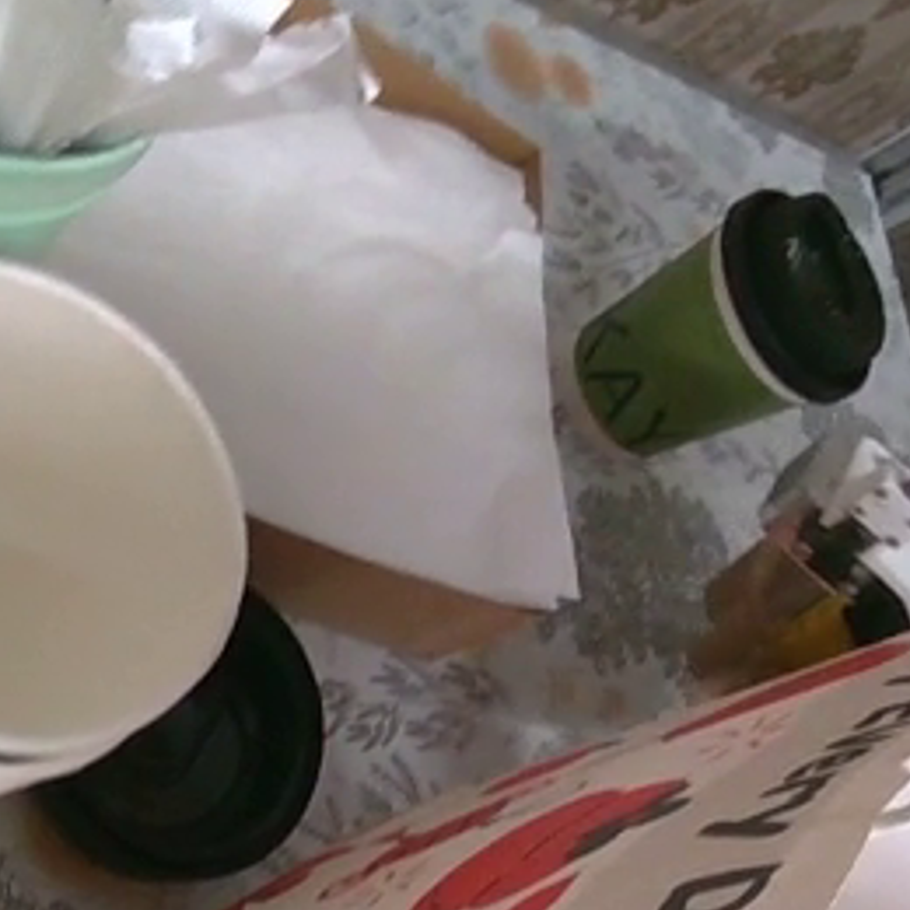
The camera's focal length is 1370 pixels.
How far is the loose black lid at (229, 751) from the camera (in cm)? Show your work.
True span ≈ 8.5 cm
Edge pixels: (107, 868), (312, 673)
Apparent span = √((312 − 107)² + (868 − 673)²) = 283 px
Distance = focal length × true span ÷ apparent span = 1370 × 8.5 ÷ 283 = 41.1 cm
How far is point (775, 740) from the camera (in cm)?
25.8
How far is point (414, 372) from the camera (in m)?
0.473
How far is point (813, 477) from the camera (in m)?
0.428
